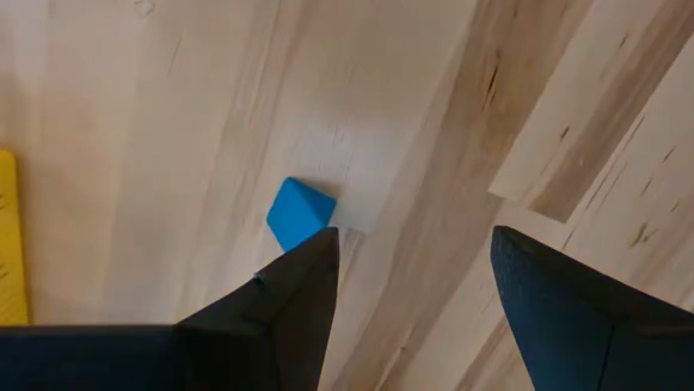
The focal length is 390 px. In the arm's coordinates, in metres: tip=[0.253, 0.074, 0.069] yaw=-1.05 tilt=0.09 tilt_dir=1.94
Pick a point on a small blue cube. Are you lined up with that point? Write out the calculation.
Small blue cube: at (300, 213)
Going straight down, the gripper lands at: (422, 161)
Gap right in the image ≈ -0.057 m
Gap up in the image ≈ -0.021 m
Image right, in the arm's axes = (cos(yaw), sin(yaw)) = (cos(-1.05), sin(-1.05)) = (0.498, -0.867)
Image up, in the arm's axes = (-sin(yaw), cos(yaw)) = (0.867, 0.498)
Move = gap right × image right + gap up × image up = -0.057 × (0.498, -0.867) + (-0.021) × (0.867, 0.498) = (-0.047, 0.039) m
Goal = tip + move = (0.253, 0.074) + (-0.047, 0.039) = (0.206, 0.113) m
Length of the move = √((-0.047)² + 0.039²) = 0.061 m
Lined up (within 0.02 m)? 0.061 ≥ 0.02, so no
